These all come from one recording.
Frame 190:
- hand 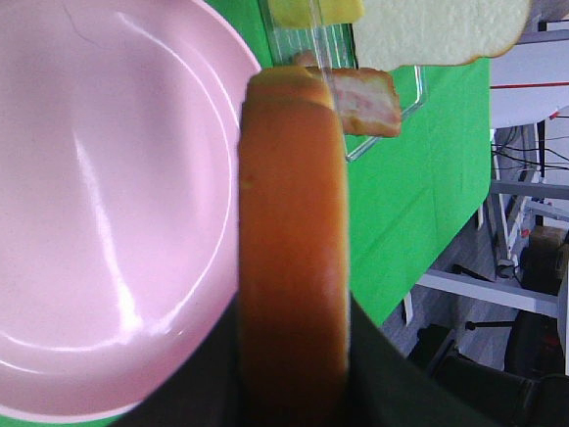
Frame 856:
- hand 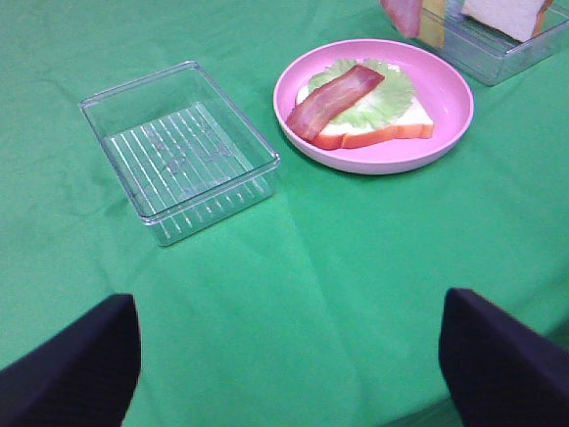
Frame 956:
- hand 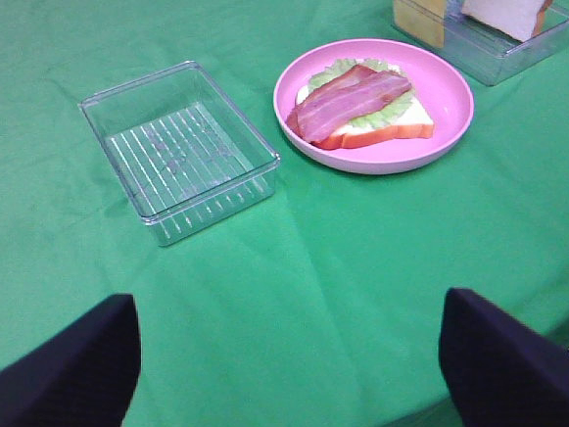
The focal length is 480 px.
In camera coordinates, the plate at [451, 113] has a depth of 519 millimeters.
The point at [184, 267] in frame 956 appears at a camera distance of 425 millimeters.
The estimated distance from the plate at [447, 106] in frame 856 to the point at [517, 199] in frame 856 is 133 millimeters.
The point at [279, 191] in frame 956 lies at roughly 475 millimeters from the camera.
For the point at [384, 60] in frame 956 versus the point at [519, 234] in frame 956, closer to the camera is the point at [519, 234] in frame 956.
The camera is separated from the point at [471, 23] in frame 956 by 646 millimeters.
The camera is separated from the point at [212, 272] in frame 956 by 420 millimeters.
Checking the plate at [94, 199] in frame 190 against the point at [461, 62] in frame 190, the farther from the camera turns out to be the point at [461, 62] in frame 190.
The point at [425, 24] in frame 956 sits 599 millimeters from the camera.
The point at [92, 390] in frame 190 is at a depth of 237 millimeters.
